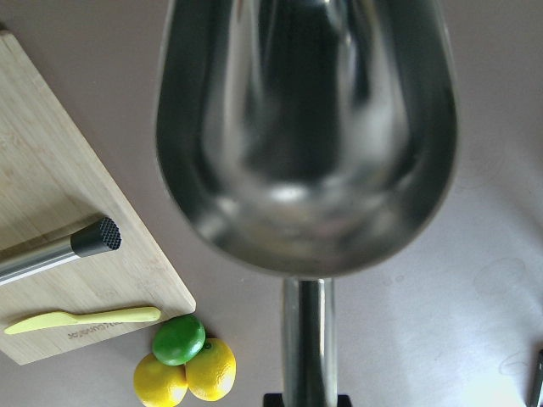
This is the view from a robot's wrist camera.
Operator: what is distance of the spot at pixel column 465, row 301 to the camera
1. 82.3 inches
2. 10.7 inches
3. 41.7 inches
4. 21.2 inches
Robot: 4. 21.2 inches
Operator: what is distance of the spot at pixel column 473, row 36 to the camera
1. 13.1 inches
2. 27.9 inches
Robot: 1. 13.1 inches
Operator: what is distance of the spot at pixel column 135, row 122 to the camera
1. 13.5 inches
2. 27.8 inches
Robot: 1. 13.5 inches
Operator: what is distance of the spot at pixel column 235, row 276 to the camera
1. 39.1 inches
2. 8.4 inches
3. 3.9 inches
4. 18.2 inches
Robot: 4. 18.2 inches
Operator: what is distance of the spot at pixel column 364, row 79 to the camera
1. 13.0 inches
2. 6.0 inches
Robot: 2. 6.0 inches
